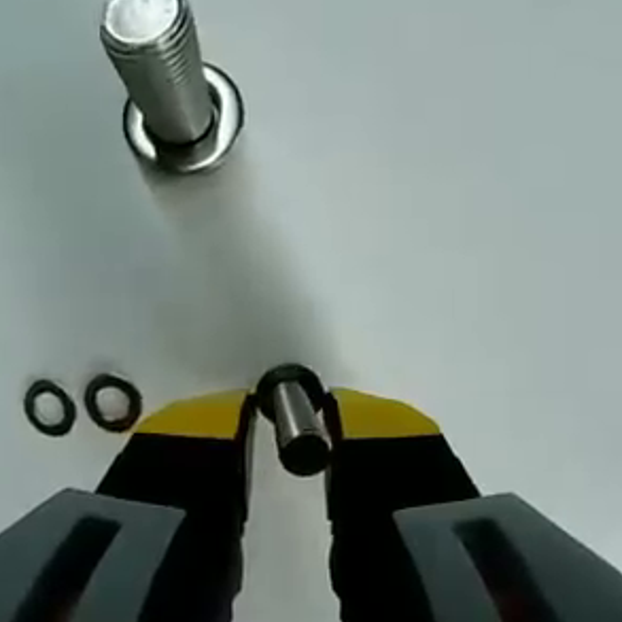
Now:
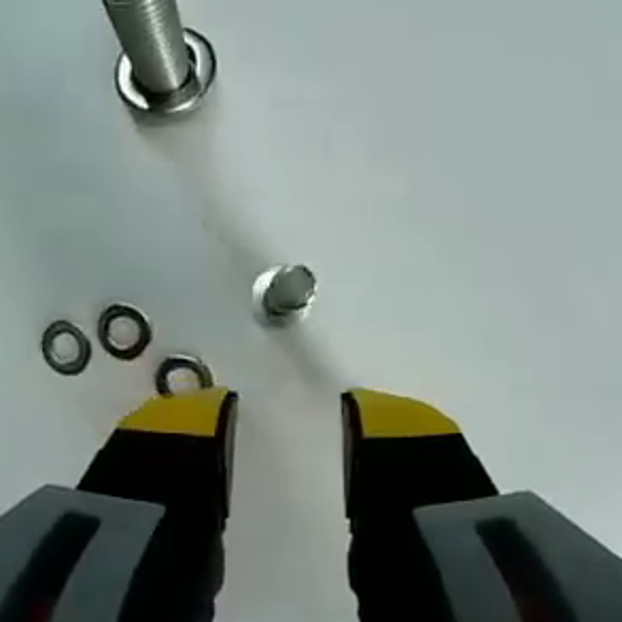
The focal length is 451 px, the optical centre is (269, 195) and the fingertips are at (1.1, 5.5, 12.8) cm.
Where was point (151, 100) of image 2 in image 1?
[165, 152]
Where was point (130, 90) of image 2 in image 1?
[141, 138]
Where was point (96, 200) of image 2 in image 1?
[96, 256]
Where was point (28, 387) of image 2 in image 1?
[11, 439]
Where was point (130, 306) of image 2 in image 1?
[122, 378]
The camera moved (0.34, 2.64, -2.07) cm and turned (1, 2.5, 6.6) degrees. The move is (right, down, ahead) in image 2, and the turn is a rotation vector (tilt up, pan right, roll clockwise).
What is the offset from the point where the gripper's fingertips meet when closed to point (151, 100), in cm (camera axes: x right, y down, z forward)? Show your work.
In image 1: (165, 152)
Lens distortion: small
Corrected for the turn = (165, 152) rotated by (-1, -2.5, -6.6) degrees = (140, 173)
Disparity in y = 173 - 100 = 73 px
Pixels from centre = 173 - 195 = -22 px
Depth = (focal length · move down - pixels from centre · move ahead) / disparity = (451 · 2.64 - (-22) · (-2.07)) / 73 = (1190.64 - 45.54) / 73 = 1145.1 / 73 = 15.7 cm
Right of the camera ≈ -4.2 cm
Down from the camera ≈ -3.4 cm
From the fingertips = (right, down, depth) - fingertips = (-4.2, -3.4, 15.7) - (1.1, 5.5, 12.8) = (-5.3, -8.9, 2.9) cm
Would closing now pinch that exact spot? no
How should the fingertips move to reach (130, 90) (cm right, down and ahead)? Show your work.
In image 1: (141, 138)
Lens distortion: small
Corrected for the turn = (141, 138) rotated by (-1, -2.5, -6.6) degrees = (114, 162)
Disparity in y = 162 - 90 = 72 px
Pixels from centre = 162 - 195 = -33 px
Depth = (focal length · move down - pixels from centre · move ahead) / disparity = (451 · 2.64 - (-33) · (-2.07)) / 72 = (1190.64 - 68.31) / 72 = 1122.33 / 72 = 15.6 cm
Right of the camera ≈ -5.1 cm
Down from the camera ≈ -3.9 cm
From the fingertips = (right, down, depth) - fingertips = (-5.1, -3.9, 15.6) - (1.1, 5.5, 12.8) = (-6.2, -9.4, 2.8) cm
Would closing now pinch that exact spot? no
